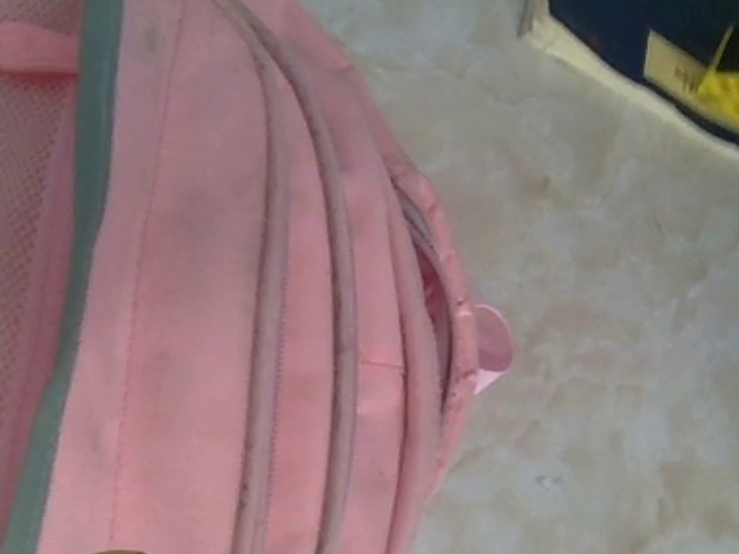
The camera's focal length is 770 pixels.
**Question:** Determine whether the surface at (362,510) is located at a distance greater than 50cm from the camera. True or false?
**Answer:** False

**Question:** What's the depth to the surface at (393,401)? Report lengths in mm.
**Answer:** 251mm

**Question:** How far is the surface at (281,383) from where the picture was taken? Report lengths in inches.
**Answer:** 8in

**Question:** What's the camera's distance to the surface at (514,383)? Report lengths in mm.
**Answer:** 375mm

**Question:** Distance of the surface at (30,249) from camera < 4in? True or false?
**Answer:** False

